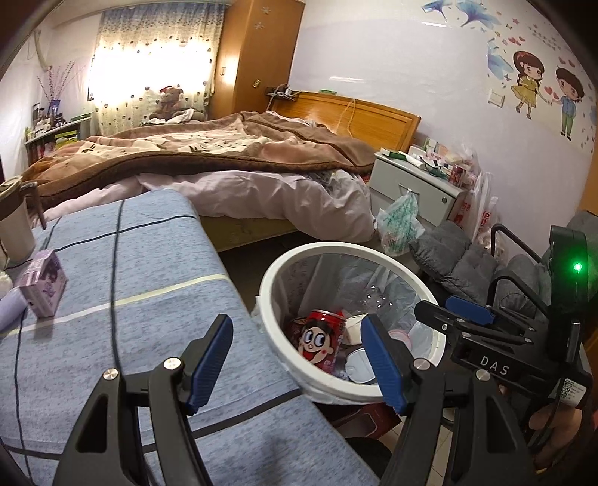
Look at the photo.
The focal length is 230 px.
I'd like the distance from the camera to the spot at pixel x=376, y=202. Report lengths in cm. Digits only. 95.1
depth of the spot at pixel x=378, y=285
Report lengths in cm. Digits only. 35.7
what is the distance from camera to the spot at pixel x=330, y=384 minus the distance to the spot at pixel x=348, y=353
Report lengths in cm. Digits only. -10.8
